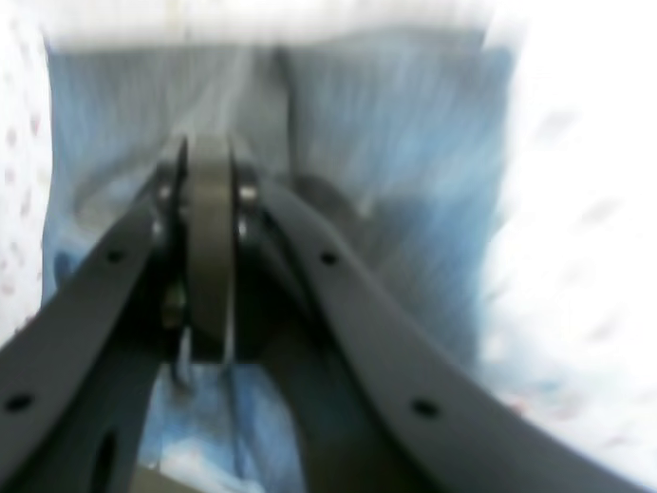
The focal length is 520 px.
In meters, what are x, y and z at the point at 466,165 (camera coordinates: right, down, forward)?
(0.049, -0.030, 0.207)

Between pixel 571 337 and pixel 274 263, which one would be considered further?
pixel 571 337

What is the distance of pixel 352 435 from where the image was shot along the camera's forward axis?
70 mm

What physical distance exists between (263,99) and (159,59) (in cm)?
6.1

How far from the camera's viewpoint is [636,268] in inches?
8.33

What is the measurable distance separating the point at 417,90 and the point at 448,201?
1.70 inches

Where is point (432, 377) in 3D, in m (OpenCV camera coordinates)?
(0.012, 0.016, 0.067)

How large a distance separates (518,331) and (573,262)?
0.034m

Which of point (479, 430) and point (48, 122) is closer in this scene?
point (479, 430)

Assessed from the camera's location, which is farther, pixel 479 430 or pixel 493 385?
pixel 493 385

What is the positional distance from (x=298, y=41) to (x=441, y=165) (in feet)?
0.269

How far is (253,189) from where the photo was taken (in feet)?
0.321

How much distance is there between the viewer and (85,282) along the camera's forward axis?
74 millimetres

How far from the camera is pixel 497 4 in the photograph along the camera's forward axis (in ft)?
0.670

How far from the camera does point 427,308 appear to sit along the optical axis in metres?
0.218

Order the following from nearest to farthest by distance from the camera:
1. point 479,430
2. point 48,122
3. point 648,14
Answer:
point 479,430 → point 648,14 → point 48,122

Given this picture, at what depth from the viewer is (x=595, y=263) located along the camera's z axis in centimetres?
21.5

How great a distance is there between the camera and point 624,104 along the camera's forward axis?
20.1cm

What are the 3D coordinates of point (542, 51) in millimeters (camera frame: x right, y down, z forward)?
(75, -71, 204)

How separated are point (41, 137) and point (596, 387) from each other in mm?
299

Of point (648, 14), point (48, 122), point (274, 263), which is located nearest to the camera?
point (274, 263)

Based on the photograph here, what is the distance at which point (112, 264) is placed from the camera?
0.078 meters

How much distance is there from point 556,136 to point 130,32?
0.649 ft
